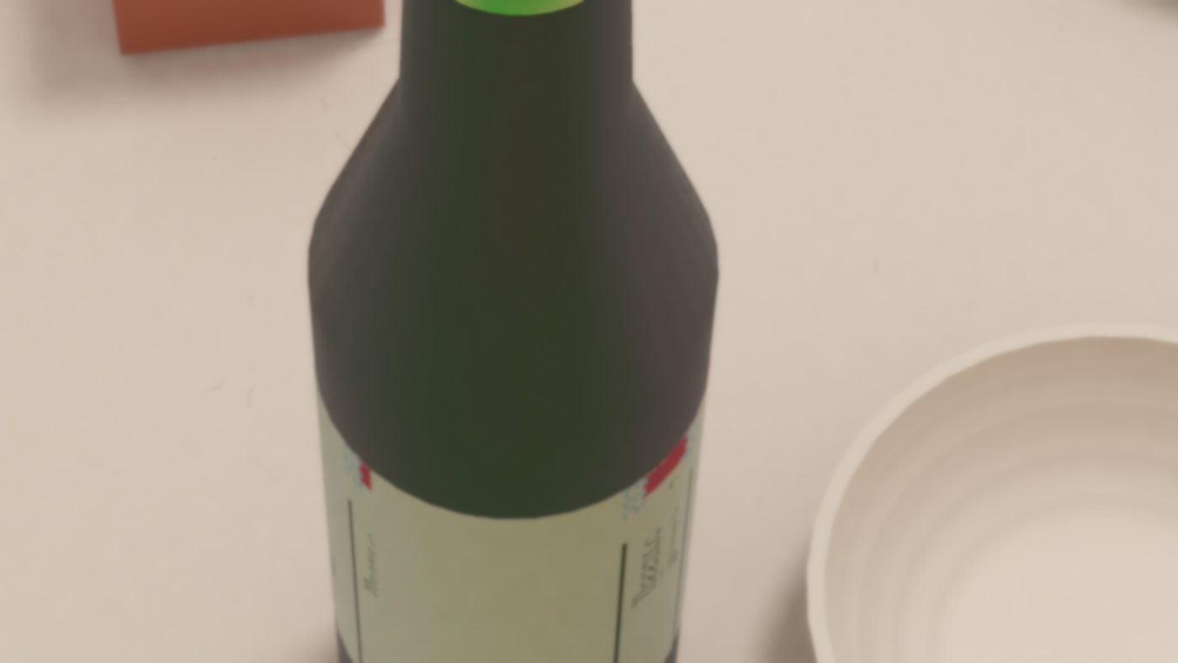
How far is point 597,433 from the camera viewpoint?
0.455 meters

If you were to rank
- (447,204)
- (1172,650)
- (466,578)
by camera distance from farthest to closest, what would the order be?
(1172,650) → (466,578) → (447,204)

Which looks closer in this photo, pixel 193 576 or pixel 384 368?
pixel 384 368

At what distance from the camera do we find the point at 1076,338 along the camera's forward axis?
0.593 m

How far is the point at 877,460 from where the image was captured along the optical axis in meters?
0.582

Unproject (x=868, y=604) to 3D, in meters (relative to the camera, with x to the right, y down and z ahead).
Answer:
(0.050, 0.049, 0.578)

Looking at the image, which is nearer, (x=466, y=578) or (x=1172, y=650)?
(x=466, y=578)

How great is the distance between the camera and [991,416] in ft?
1.955

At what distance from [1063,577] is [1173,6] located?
5.63 inches

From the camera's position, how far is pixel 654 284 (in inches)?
17.57

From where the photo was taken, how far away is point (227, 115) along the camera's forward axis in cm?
65.1

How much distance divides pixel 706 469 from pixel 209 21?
0.460 ft

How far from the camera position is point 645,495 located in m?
0.479

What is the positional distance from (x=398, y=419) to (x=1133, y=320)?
0.725 feet

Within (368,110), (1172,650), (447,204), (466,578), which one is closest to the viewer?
(447,204)

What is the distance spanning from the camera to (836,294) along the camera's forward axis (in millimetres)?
632

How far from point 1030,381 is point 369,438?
0.173 metres

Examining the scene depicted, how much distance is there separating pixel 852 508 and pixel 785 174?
0.095 meters

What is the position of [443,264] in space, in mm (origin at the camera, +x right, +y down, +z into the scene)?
(-20, -9, 435)

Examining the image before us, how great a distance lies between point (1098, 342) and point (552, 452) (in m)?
0.172

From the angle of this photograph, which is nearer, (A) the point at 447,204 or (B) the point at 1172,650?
(A) the point at 447,204

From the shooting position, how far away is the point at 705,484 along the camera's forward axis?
607 mm

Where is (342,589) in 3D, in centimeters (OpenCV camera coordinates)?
(-4.0, 4.2, 52.4)
